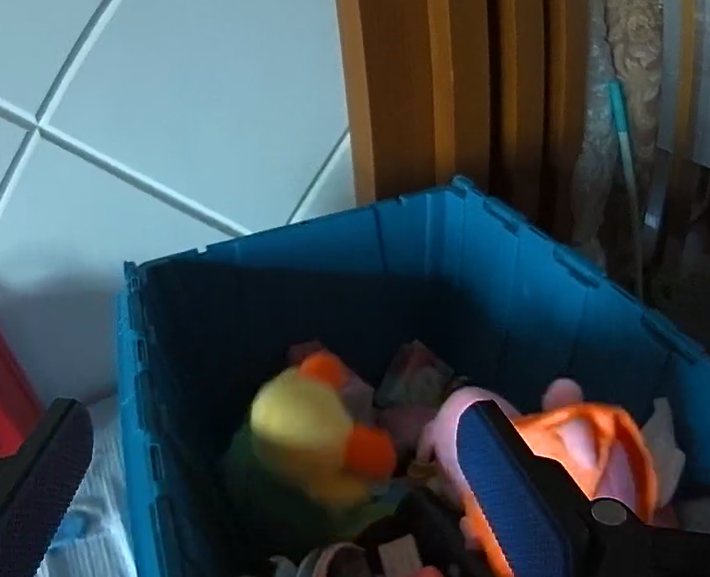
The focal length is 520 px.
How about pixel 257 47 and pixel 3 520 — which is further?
pixel 257 47

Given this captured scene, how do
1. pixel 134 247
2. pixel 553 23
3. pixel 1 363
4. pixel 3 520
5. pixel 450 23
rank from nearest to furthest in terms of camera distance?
pixel 3 520 < pixel 1 363 < pixel 450 23 < pixel 134 247 < pixel 553 23

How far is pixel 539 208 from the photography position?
952 mm

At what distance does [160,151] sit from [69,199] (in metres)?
0.140

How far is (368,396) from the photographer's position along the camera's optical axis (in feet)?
1.761

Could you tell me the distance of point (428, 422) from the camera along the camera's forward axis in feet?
1.586

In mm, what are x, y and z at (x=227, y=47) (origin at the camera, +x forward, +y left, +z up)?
(622, 163, 323)

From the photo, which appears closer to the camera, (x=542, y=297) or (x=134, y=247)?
(x=542, y=297)

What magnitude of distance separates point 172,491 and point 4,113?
1.686 feet

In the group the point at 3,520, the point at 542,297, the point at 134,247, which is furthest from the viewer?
the point at 134,247

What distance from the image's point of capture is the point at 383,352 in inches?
25.85

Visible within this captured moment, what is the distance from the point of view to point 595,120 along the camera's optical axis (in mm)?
913

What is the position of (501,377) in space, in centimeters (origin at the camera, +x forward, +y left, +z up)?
(56.9, -16.8, -10.1)

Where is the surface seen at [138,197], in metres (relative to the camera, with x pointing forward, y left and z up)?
(0.649, 0.292, 0.123)

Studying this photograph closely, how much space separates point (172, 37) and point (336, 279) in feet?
1.227

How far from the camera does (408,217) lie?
1.933 ft

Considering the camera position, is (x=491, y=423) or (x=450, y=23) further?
(x=450, y=23)

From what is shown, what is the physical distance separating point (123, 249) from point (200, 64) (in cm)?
27.9

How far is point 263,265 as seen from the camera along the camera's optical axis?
1.770 ft

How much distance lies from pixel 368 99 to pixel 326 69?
113 mm

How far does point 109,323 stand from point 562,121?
2.727 ft

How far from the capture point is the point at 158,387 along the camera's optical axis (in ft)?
1.139

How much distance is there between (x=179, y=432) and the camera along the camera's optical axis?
0.355 m
